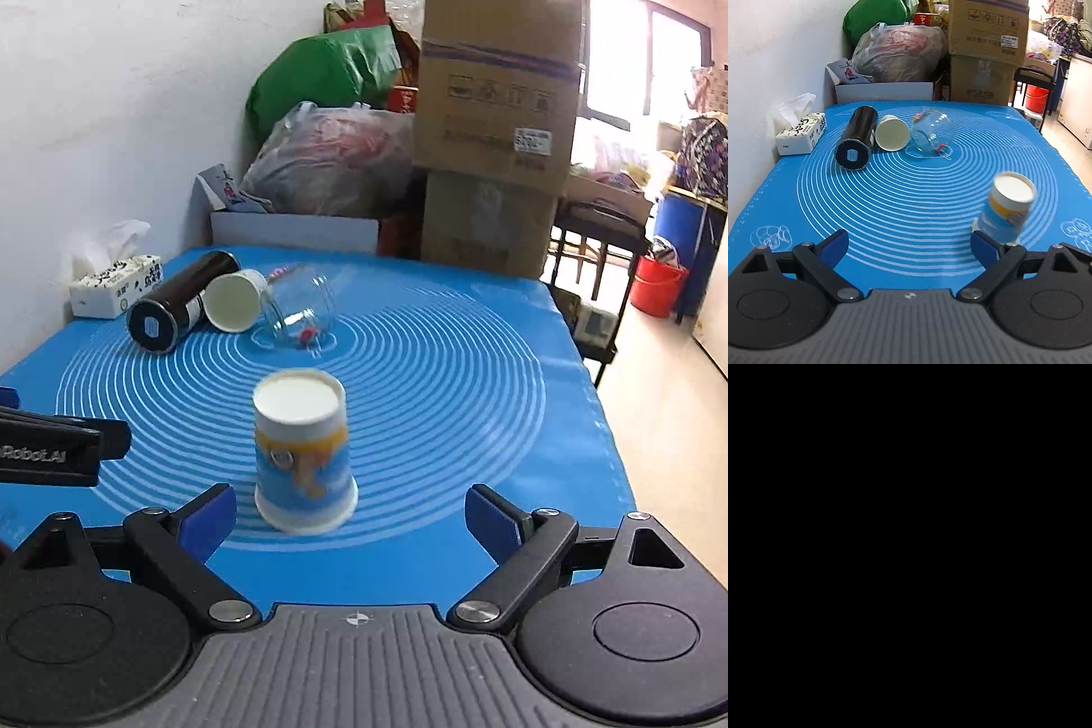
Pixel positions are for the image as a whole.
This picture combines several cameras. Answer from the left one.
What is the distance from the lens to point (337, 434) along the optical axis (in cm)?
22.7

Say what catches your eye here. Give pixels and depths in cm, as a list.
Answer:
- blue mat (443,392): 39.0 cm
- blue-and-yellow paper cup (304,457): 22.2 cm
- red bucket (659,285): 184.2 cm

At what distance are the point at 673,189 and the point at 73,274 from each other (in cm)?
270.3

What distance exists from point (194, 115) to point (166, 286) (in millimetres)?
498

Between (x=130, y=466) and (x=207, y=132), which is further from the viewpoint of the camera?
(x=207, y=132)

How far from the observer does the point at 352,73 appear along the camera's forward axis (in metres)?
0.757

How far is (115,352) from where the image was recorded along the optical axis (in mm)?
430

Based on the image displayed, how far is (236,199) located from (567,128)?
1.986ft

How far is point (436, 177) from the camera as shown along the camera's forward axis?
71.5cm

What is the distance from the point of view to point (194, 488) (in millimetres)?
273

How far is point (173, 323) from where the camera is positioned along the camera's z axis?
1.333 ft

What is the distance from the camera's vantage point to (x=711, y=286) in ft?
5.356

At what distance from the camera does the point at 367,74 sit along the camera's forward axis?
0.830 meters

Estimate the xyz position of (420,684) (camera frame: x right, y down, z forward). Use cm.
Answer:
(0.7, 3.9, 4.0)

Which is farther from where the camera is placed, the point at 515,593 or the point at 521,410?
the point at 521,410

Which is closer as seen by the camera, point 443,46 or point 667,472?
point 443,46

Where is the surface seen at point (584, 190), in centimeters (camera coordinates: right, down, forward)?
(43.3, -34.7, 68.9)

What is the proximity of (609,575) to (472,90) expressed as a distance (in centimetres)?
68.7
